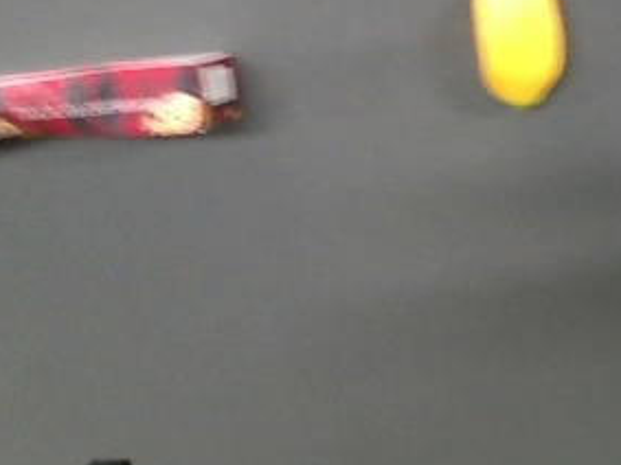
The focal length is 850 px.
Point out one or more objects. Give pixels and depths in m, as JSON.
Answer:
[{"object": "lemon", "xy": [518, 40], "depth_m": 0.496}, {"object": "red cookie box", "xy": [14, 106], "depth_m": 0.552}]

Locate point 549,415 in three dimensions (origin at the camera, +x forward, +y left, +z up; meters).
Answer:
(0.597, -0.171, -0.131)

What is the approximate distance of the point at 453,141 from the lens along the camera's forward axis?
1.795 feet

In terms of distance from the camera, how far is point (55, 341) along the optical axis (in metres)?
0.629

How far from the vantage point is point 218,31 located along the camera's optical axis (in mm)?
549

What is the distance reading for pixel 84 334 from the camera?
24.64 inches

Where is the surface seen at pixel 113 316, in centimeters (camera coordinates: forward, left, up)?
(61.9, 13.4, -5.7)

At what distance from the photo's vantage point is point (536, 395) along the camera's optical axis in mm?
594

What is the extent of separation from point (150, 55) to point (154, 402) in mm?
246

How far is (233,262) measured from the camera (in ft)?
1.954

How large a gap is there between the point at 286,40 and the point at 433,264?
17.7cm

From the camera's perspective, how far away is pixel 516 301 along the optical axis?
0.575 meters

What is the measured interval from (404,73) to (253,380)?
243mm

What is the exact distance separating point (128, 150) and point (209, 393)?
181 millimetres

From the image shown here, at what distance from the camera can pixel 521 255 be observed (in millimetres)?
564
